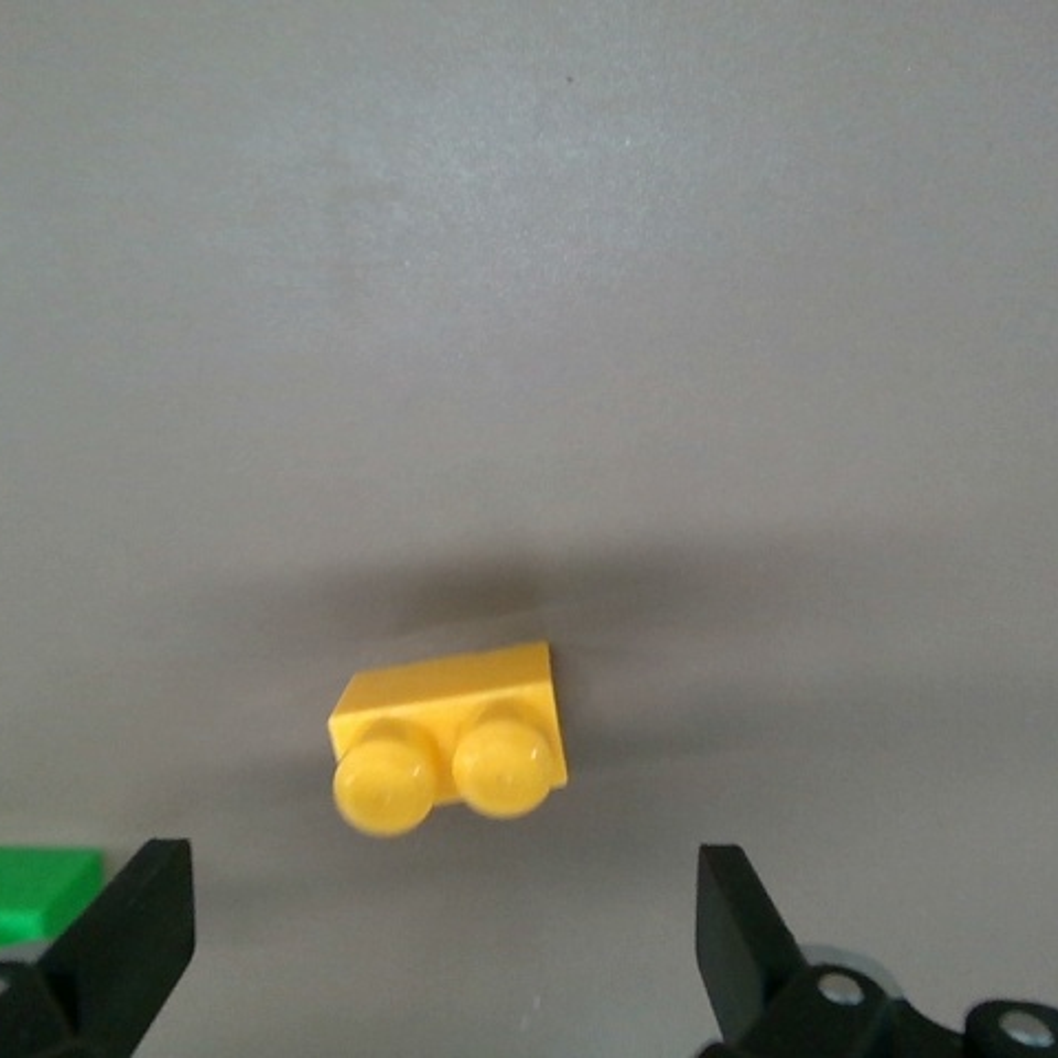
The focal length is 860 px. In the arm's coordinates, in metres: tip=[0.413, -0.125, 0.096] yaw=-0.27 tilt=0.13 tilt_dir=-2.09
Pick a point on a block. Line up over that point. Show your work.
Block: pixel (455, 728)
Spot straight below the gripper: (469, 735)
Error right in the image ≈ -0.005 m
Error up in the image ≈ -0.001 m
Image right, in the arm's axes = (cos(yaw), sin(yaw)) = (cos(-0.27), sin(-0.27)) = (0.964, -0.267)
Image up, in the arm's axes = (-sin(yaw), cos(yaw)) = (0.267, 0.964)
Move = error right * image right + error up * image up = -0.005 * (0.964, -0.267) + (-0.001) * (0.267, 0.964) = (-0.005, 0.000) m
Target = tip + move = (0.413, -0.125) + (-0.005, 0.000) = (0.408, -0.125) m
Distance to move = sqrt((-0.005)^2 + 0.000^2) = 0.005 m
Already lined up (within 0.02 m)? 0.005 < 0.02, so yes
